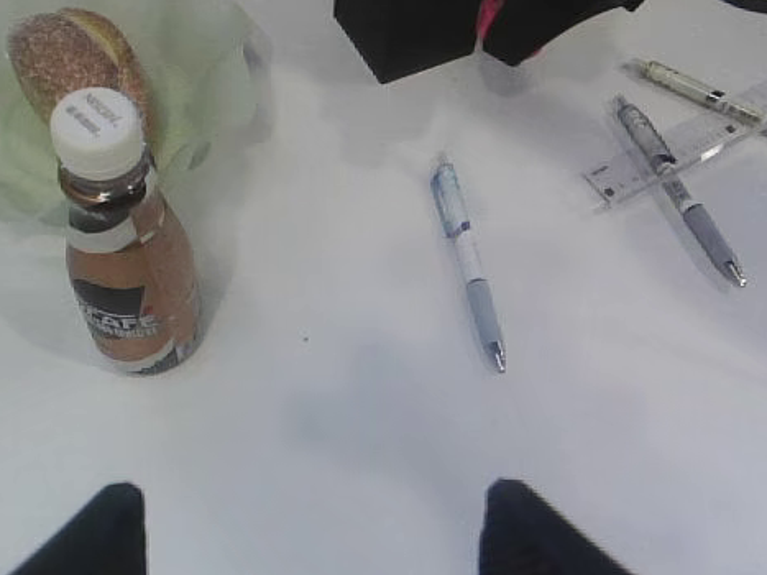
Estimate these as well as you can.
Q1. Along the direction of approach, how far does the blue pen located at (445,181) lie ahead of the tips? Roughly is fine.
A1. approx. 0.38 m

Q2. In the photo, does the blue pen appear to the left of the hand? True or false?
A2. false

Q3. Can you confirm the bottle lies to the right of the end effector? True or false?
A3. false

